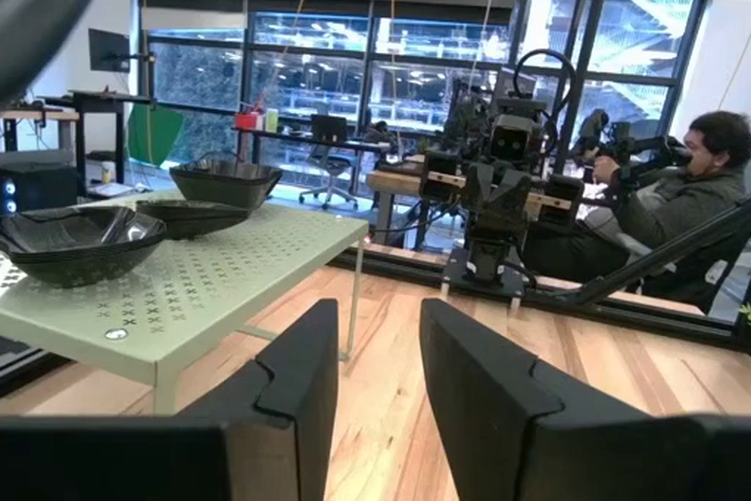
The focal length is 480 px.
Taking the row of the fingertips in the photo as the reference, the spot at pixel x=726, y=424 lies below it.
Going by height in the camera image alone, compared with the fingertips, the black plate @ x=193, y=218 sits higher.
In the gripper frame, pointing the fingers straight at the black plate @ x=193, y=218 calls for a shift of 11.6 centimetres to the left and 4.8 centimetres down.
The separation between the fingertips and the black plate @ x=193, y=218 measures 26.4 centimetres.
